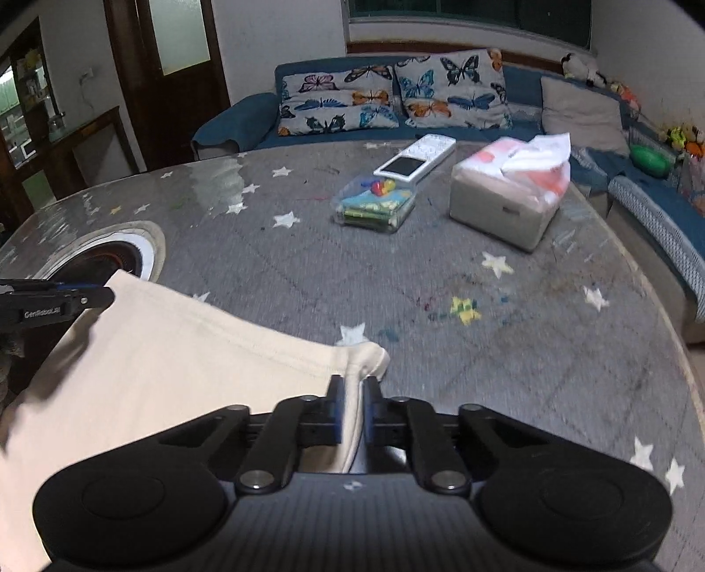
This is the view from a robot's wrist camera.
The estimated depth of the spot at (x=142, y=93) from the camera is 168.9 centimetres.
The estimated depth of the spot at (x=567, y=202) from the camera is 30.3 centimetres.
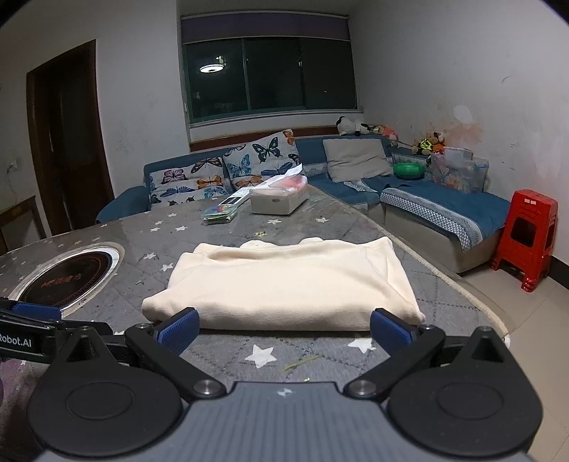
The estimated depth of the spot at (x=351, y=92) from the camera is 289.9 centimetres.
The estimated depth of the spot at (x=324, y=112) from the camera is 274.8 centimetres.
